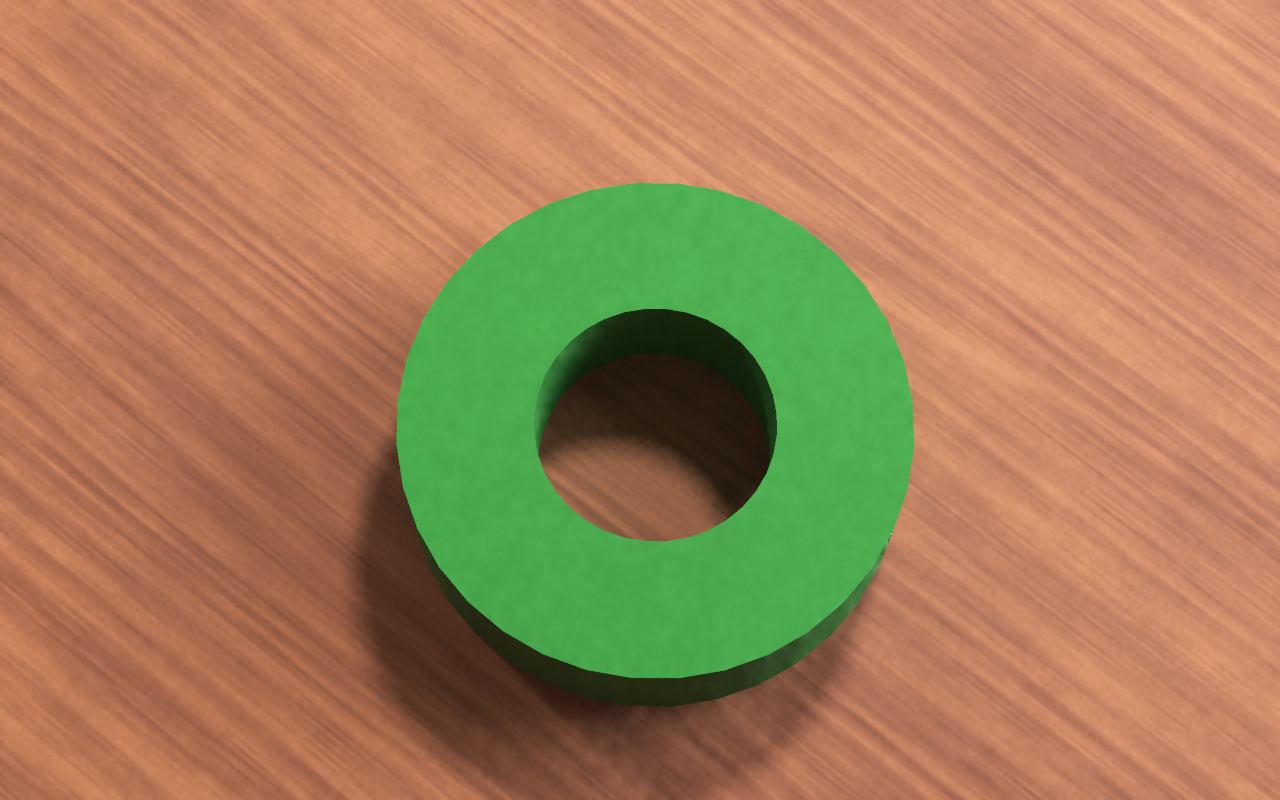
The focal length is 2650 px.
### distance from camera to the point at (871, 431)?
Around 0.349 m.

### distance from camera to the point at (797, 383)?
Around 0.351 m.

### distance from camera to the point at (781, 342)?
Around 0.352 m.

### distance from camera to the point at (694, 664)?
Around 0.339 m.

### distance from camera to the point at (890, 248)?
Around 0.377 m.

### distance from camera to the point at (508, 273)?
Around 0.355 m.

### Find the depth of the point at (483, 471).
About 0.347 m.

